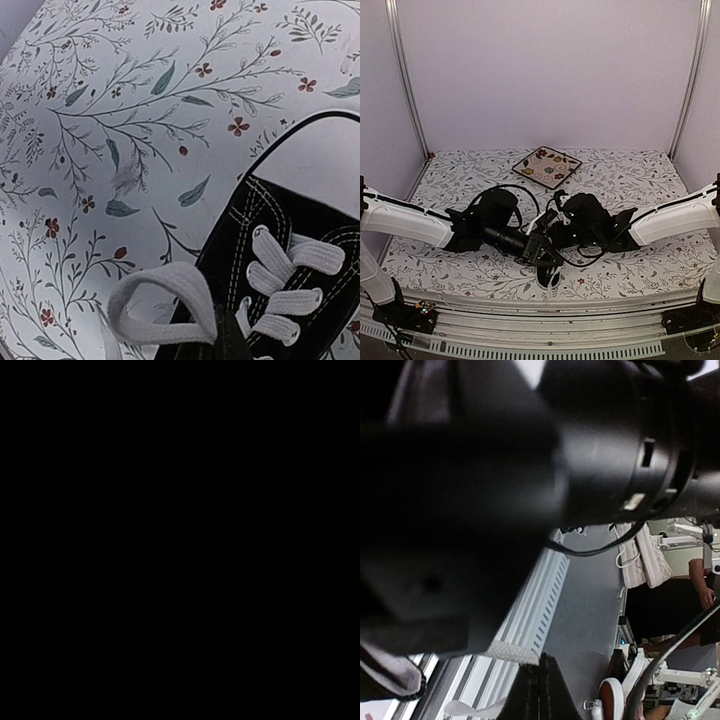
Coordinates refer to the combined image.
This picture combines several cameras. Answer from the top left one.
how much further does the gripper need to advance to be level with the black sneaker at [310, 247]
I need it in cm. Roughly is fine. Looks like 3 cm.
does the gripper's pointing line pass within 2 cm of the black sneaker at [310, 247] no
